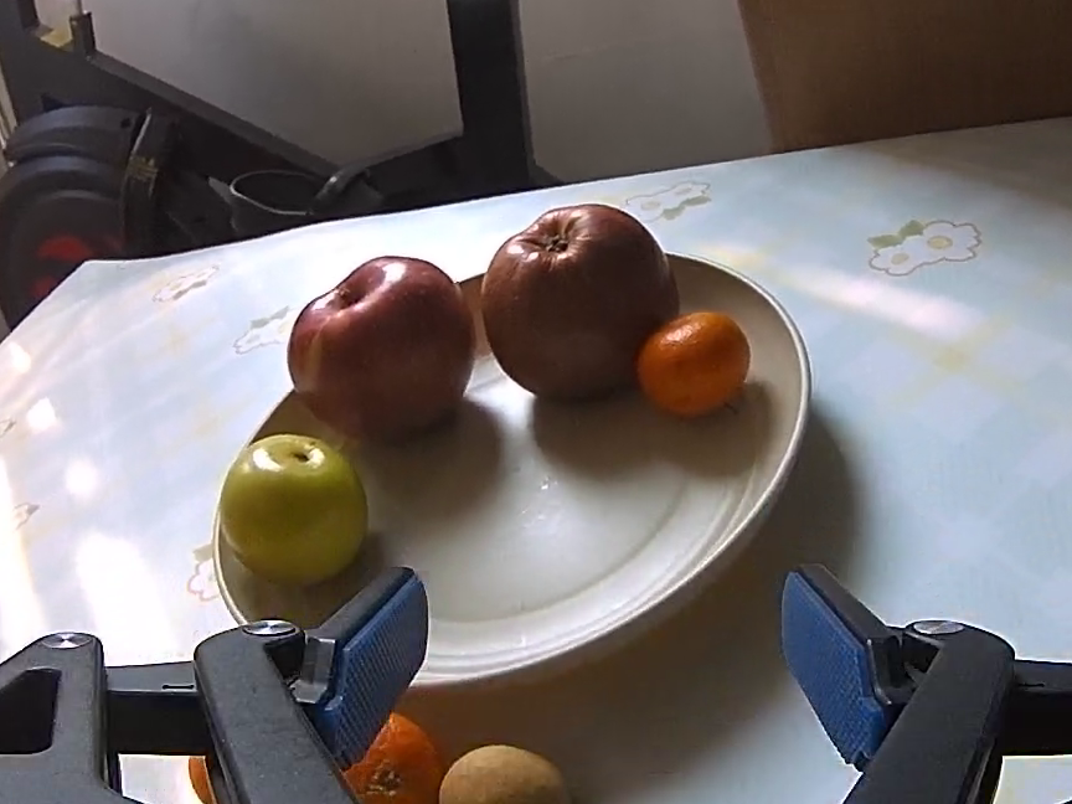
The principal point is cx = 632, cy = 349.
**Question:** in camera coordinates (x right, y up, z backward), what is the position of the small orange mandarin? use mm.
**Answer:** (26, 2, -278)

